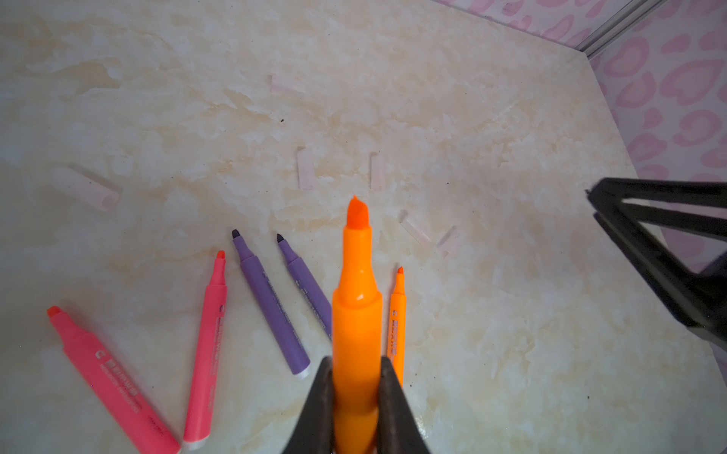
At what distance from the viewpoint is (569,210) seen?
1.300 ft

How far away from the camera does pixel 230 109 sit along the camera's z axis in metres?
0.25

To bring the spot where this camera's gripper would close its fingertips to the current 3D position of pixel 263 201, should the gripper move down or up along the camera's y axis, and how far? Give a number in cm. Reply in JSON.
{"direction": "up", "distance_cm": 7.3}

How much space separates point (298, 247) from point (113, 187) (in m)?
0.15

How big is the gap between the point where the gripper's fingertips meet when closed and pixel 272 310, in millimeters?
125

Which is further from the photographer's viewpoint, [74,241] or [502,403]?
[502,403]

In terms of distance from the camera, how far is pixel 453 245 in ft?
0.98

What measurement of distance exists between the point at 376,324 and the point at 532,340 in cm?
32.5

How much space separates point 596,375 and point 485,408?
0.615 feet

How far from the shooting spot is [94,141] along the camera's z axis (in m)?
0.20

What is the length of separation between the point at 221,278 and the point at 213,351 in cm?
4.8

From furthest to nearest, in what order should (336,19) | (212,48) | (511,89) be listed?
(511,89) → (336,19) → (212,48)

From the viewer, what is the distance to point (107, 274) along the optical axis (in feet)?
0.60

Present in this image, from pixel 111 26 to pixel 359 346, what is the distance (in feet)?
1.11

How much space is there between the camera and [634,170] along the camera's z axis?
0.51 meters

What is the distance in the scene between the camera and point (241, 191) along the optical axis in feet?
0.76

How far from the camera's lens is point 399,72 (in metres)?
0.34

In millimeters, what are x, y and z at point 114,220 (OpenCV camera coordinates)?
(-181, -5, 192)

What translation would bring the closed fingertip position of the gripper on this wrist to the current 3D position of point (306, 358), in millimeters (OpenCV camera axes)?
(-37, 47, 109)

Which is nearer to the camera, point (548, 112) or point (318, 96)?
point (318, 96)

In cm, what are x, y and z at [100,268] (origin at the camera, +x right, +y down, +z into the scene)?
(-18.1, 2.8, 18.1)

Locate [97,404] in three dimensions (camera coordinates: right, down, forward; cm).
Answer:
(-16.4, 10.7, 16.3)

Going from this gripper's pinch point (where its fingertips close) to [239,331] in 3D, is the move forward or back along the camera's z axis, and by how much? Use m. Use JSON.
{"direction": "forward", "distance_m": 0.106}

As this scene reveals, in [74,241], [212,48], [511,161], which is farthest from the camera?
[511,161]

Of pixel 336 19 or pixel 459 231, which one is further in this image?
pixel 336 19

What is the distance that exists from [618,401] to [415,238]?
335mm

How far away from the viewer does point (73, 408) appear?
0.520 ft
